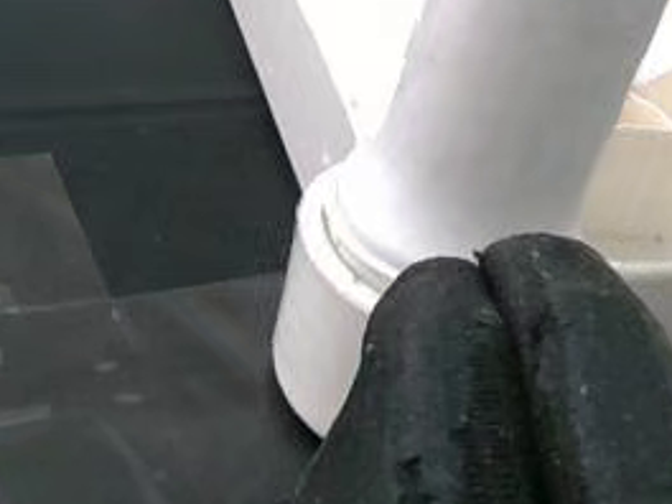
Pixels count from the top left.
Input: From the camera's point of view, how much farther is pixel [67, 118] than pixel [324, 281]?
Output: ~3.3 inches
